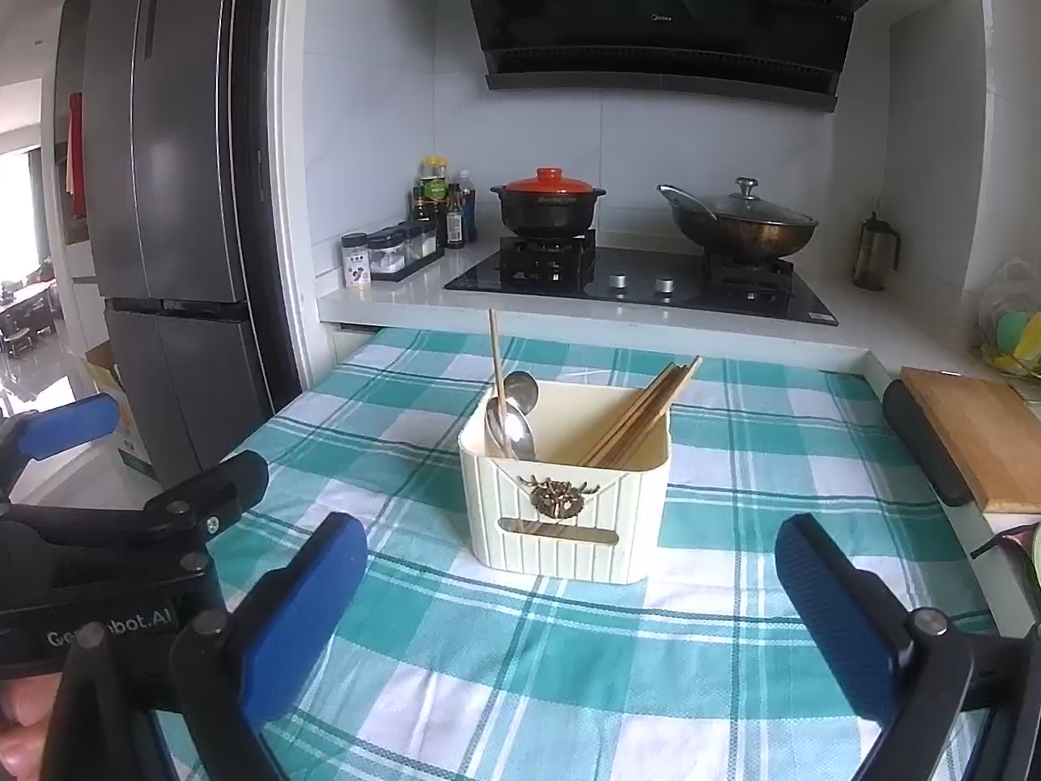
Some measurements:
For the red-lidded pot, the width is 20.0 cm.
